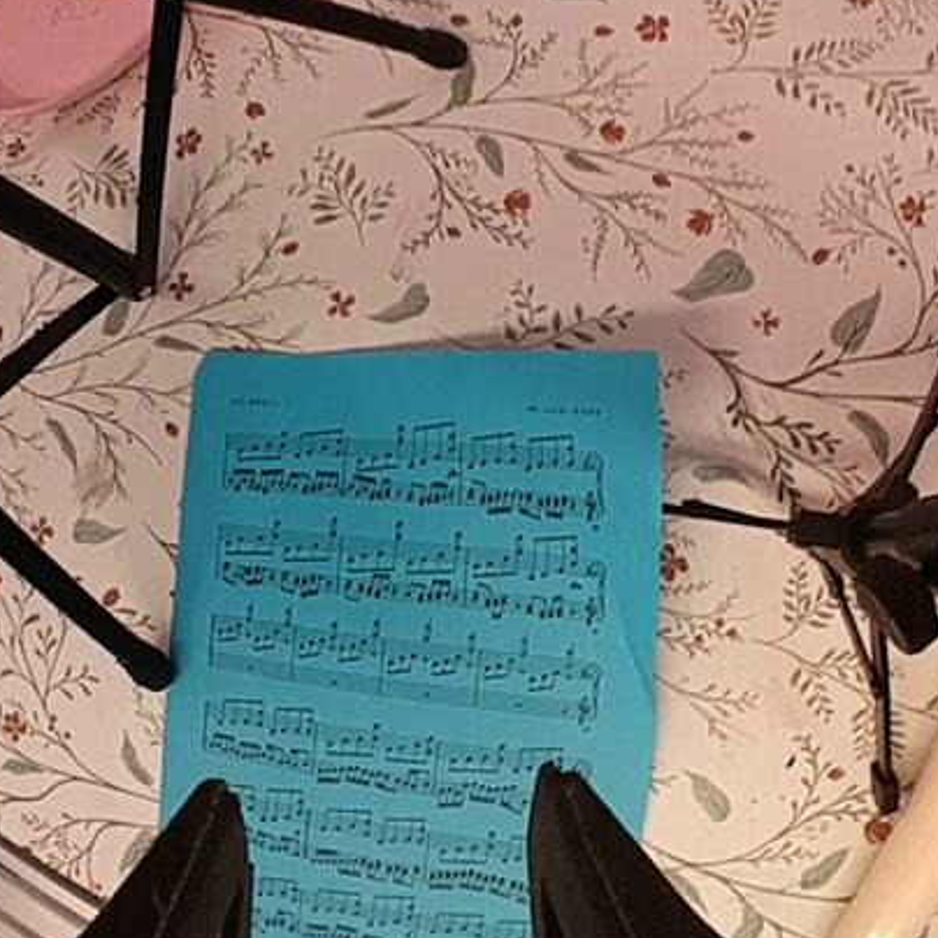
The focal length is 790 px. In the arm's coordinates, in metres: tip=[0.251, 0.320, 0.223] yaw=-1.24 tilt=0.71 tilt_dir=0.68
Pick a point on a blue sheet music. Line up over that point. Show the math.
Blue sheet music: pixel (416, 616)
Where the gripper would land: (542, 658)
Gap right in the image ~ -0.050 m
Gap up in the image ~ 0.018 m
Image right, in the arm's axes = (cos(yaw), sin(yaw)) = (cos(-1.24), sin(-1.24)) = (0.325, -0.946)
Image up, in the arm's axes = (-sin(yaw), cos(yaw)) = (0.946, 0.325)
Move = gap right * image right + gap up * image up = -0.050 * (0.325, -0.946) + 0.018 * (0.946, 0.325) = (0.001, 0.053) m
Target = tip + move = (0.251, 0.320) + (0.001, 0.053) = (0.252, 0.373) m
Distance to move = sqrt(0.001**2 + 0.053**2) = 0.053 m
Lined up already (within 0.02 m)? 0.053 >= 0.02, so no
